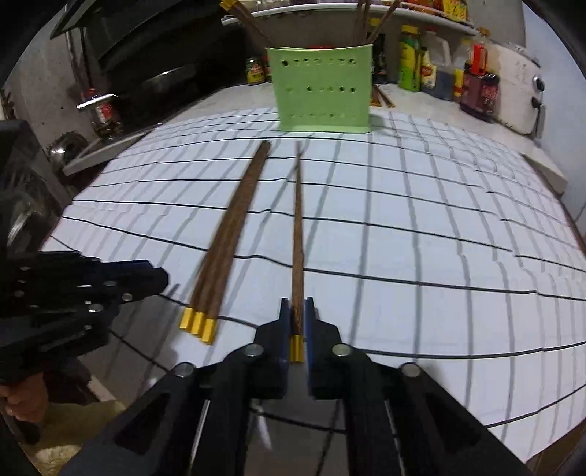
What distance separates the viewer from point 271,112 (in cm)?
37.5

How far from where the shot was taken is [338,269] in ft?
0.485

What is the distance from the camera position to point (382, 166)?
0.222 m

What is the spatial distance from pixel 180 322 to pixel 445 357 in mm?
171

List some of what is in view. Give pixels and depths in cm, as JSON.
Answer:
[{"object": "mat", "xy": [223, 234], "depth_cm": 17.5}, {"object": "single chopstick", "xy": [299, 234], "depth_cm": 16.9}]

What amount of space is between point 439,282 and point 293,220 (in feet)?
0.391

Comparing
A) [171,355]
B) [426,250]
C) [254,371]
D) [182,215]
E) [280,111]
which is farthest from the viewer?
[280,111]

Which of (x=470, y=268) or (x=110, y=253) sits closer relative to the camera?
(x=470, y=268)

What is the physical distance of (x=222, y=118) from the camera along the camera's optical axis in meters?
0.394

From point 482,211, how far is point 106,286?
0.305m

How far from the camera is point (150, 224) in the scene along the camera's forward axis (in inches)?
7.91

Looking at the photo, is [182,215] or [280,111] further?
[280,111]

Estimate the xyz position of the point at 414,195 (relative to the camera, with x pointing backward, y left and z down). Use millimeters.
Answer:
(-188, -112, -52)

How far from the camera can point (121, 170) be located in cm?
32.2

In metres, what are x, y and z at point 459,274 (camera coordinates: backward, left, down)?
(-0.131, -0.118, 0.017)

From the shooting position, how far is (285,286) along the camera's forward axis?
0.143 meters

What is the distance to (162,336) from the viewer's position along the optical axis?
0.419ft

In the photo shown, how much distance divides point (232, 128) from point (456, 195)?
34.7 cm
